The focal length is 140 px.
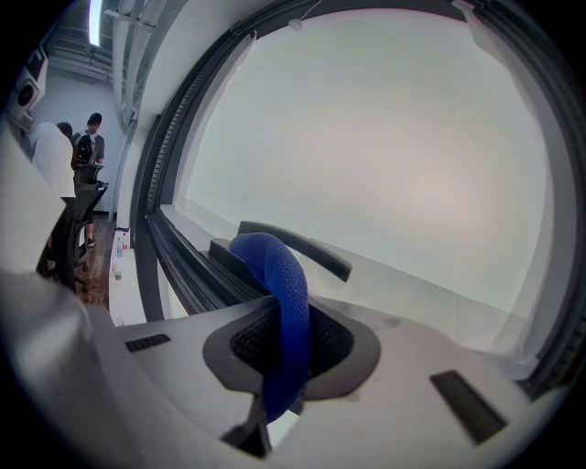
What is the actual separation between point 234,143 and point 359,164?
8.63 inches

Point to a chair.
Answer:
(85, 176)

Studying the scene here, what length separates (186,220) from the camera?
274 millimetres

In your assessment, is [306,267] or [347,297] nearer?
[347,297]

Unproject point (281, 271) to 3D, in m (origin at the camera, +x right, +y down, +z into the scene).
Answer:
(-0.009, 0.027, 0.091)

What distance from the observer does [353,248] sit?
0.12 m

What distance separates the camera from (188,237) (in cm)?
19.4

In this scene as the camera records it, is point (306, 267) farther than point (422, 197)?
Yes

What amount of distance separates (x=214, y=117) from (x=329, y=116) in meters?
0.33

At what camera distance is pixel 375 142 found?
11.3 cm

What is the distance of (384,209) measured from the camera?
0.11 meters

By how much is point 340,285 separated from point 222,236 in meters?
0.19

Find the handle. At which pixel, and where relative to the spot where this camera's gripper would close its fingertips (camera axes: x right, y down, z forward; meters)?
(298, 246), offset (0.009, -0.040, 0.008)

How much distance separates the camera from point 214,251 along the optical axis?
160mm

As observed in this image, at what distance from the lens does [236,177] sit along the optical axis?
0.21 meters

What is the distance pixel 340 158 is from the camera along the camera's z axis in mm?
131

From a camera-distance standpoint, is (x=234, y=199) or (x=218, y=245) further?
(x=234, y=199)

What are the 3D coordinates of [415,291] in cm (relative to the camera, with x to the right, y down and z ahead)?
(10.7, 5.4, 9.5)

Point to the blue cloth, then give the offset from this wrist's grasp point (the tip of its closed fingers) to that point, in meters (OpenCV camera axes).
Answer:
(294, 316), offset (0.006, -0.002, -0.031)

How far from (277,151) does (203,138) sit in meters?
0.28
